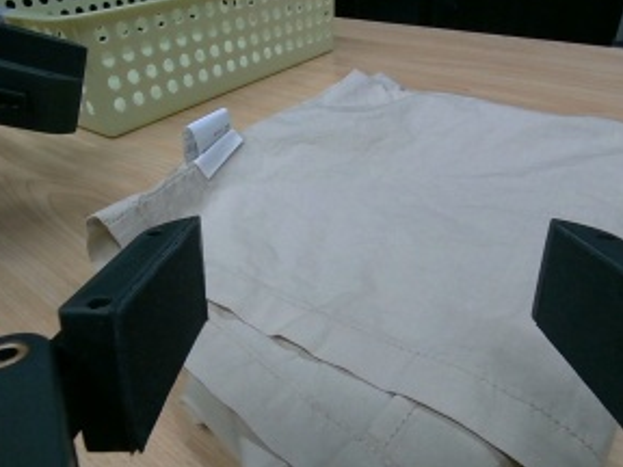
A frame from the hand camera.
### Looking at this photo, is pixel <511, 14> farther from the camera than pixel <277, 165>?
yes

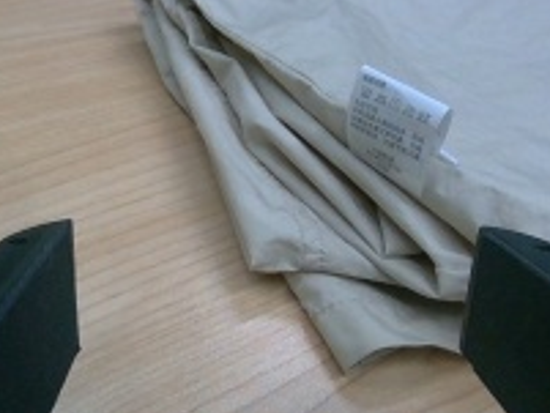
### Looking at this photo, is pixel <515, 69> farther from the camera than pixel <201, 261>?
yes

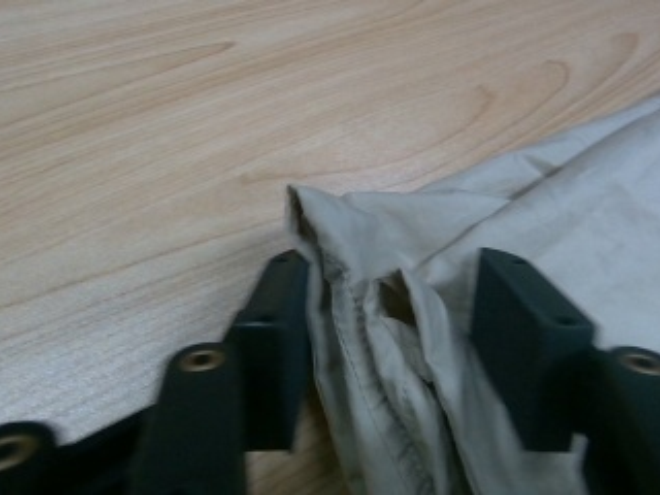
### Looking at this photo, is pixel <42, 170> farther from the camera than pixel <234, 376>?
yes

